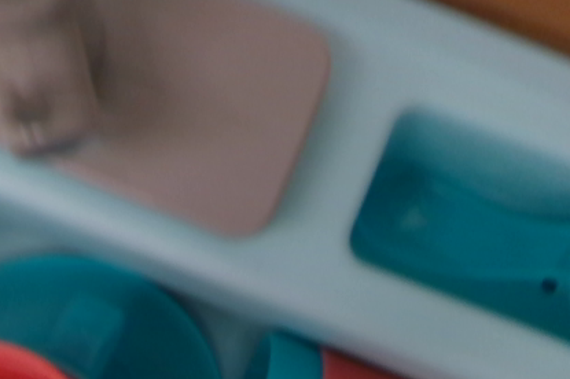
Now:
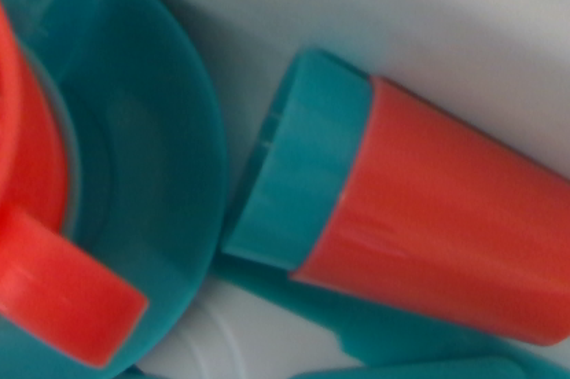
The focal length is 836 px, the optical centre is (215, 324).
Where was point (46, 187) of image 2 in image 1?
out of view
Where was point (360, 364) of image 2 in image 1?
out of view
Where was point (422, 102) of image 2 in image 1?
[359, 360]
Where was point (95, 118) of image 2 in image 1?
[128, 378]
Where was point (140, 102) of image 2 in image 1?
[160, 364]
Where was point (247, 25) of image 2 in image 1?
[232, 304]
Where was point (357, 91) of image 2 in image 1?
[313, 364]
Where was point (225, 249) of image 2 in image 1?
out of view
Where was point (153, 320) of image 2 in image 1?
out of view
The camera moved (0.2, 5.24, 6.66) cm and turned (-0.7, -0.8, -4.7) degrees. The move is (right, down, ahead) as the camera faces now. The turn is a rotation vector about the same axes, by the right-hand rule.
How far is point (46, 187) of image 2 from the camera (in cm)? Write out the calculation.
Match in image 1: out of view, so can't triangulate
Depth by eye ≈ 12.3 cm
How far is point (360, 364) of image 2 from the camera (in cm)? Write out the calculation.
Match in image 1: out of view, so can't triangulate
Depth by eye ≈ 18.7 cm
